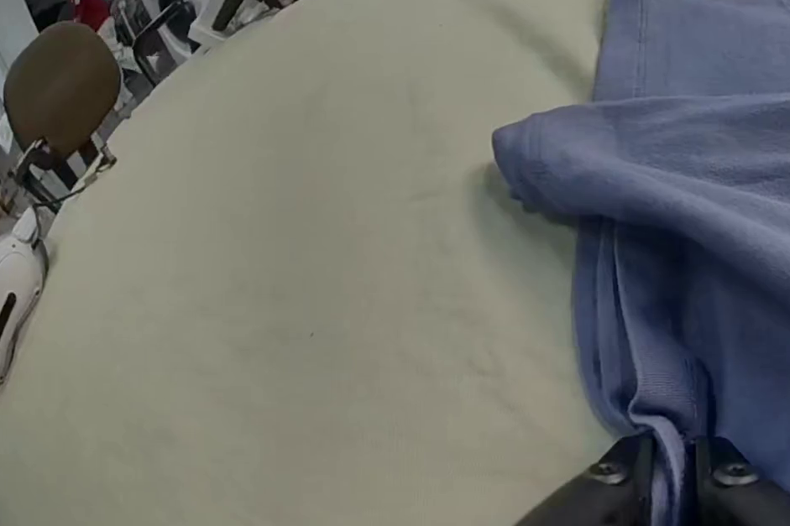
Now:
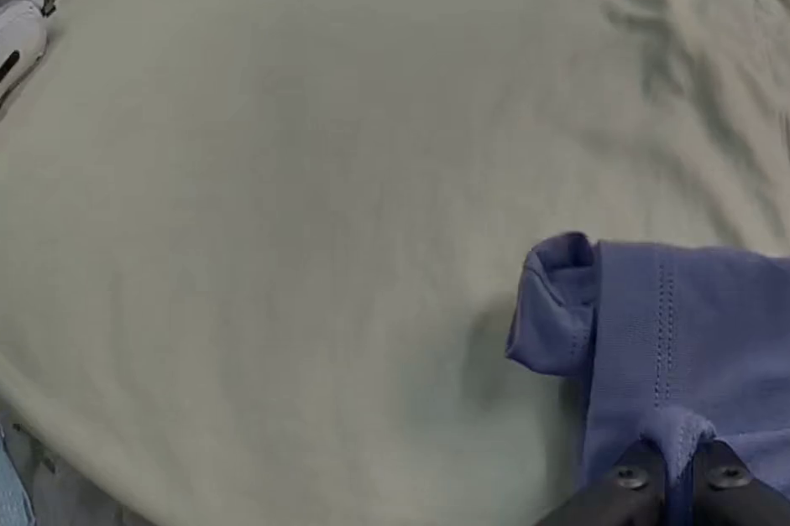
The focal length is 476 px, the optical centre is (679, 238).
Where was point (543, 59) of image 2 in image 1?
[425, 417]
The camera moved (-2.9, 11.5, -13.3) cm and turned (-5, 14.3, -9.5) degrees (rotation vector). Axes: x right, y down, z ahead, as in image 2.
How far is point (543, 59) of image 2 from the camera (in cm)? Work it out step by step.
Same point in image 1: (425, 417)
Lens distortion: too large to triangulate
Estimated depth: about 22.3 cm
